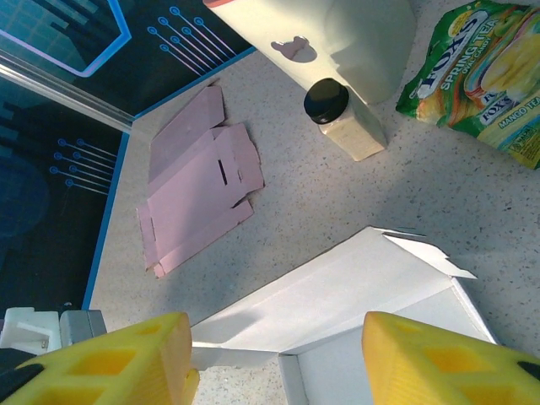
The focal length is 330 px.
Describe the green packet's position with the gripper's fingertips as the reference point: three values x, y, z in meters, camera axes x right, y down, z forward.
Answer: (0.181, -0.141, 0.199)
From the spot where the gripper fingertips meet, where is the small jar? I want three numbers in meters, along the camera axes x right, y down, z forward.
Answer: (0.070, -0.116, 0.222)
